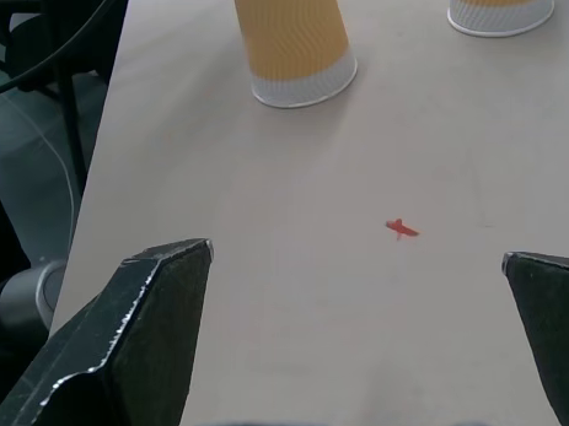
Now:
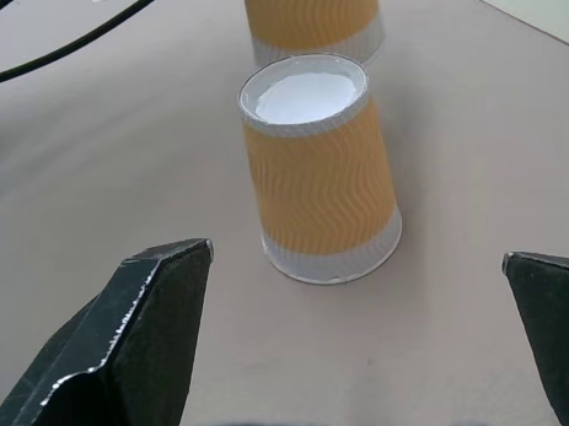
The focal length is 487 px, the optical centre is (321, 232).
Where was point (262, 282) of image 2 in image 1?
[326, 271]
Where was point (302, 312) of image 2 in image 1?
[361, 312]
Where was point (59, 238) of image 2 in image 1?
[145, 188]
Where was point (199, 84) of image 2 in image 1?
hidden
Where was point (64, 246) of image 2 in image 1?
[148, 196]
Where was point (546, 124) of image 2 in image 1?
out of view
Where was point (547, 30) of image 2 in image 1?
out of view
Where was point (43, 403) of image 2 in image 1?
on the gripper
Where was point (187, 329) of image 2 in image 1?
on the gripper
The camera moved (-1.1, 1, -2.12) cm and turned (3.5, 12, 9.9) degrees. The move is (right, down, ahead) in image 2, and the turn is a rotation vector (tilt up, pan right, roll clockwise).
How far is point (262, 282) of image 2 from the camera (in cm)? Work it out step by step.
In image 1: (326, 271)
Lens distortion: small
Corrected for the turn = (326, 271) rotated by (-3.5, -12, -9.9) degrees = (232, 310)
Disparity in x = 232 - 262 = -30 px
Pixels from centre = 232 - 321 = -89 px
Depth = (focal length × move right - pixels from centre × move ahead) / disparity = (487 × (-1.1) - (-89) × (-2.12)) / (-30) = (-535.7 - 188.68) / (-30) = -724.38 / (-30) = 24.1 cm
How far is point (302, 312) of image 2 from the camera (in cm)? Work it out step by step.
In image 1: (361, 312)
Lens distortion: small
Corrected for the turn = (361, 312) rotated by (-3.5, -12, -9.9) degrees = (275, 344)
Disparity in y = 344 - 312 = 32 px
Pixels from centre = 344 - 232 = 112 px
Depth = (focal length × move down - pixels from centre × move ahead) / disparity = (487 × 1 - 112 × (-2.12)) / 32 = (487 - (-237.44)) / 32 = 724.44 / 32 = 22.6 cm
